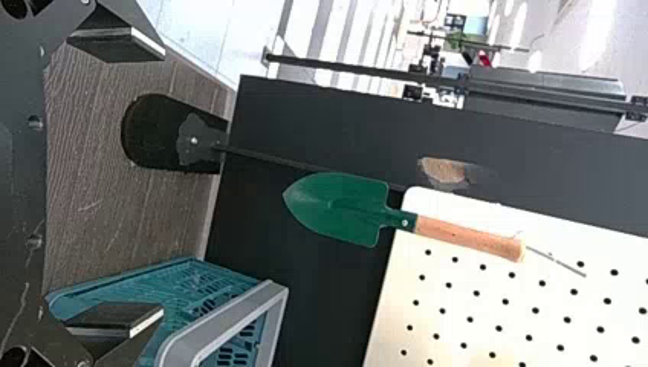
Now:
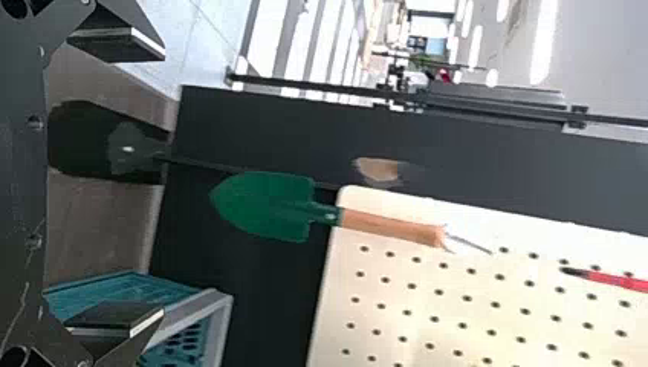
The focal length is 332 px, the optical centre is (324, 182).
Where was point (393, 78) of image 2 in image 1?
[427, 59]
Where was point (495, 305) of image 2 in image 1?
[567, 319]
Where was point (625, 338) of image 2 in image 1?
out of view
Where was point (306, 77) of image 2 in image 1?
[340, 57]
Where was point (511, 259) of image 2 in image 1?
[589, 274]
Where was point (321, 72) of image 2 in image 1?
[355, 52]
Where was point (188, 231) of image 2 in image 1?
[245, 222]
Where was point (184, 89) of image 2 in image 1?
[241, 78]
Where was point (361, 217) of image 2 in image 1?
[437, 226]
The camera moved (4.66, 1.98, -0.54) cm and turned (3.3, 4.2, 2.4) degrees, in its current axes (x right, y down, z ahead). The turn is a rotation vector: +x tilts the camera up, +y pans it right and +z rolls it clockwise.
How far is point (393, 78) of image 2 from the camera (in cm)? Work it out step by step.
In image 1: (427, 59)
Lens distortion: small
Corrected for the turn = (427, 59) rotated by (-3.3, -4.2, -2.4) degrees = (395, 79)
Shift in x = 395 - 393 = 2 px, too small to triangulate
Estimated depth ≈ 609.3 cm
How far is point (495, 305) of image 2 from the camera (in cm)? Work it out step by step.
In image 1: (567, 319)
Lens distortion: small
Corrected for the turn = (567, 319) rotated by (-3.3, -4.2, -2.4) degrees = (542, 325)
Shift in x = 542 - 495 = 47 px
Pixels from centre = 542 - 324 = 218 px
Depth = (focal length × move right - pixels from centre × move ahead) / shift = (332 × 4.66 - 218 × (-0.54)) / 47 = (1547.12 - (-117.72)) / 47 = 1664.84 / 47 = 35.4 cm
